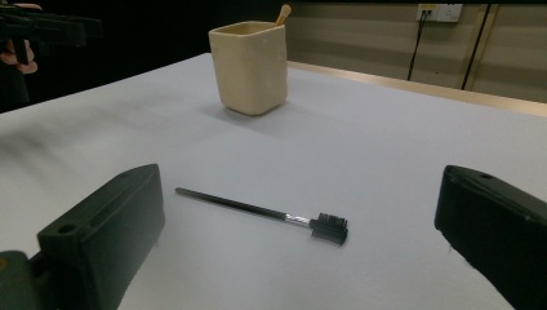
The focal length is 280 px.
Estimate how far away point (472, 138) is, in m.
0.307
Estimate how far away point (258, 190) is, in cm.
26.4
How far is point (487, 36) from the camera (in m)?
1.151
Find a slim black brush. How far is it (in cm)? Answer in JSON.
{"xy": [329, 226], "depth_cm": 21.6}
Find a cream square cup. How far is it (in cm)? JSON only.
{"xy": [248, 43], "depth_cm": 33.2}
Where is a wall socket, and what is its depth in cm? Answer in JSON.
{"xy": [445, 13], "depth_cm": 118.0}
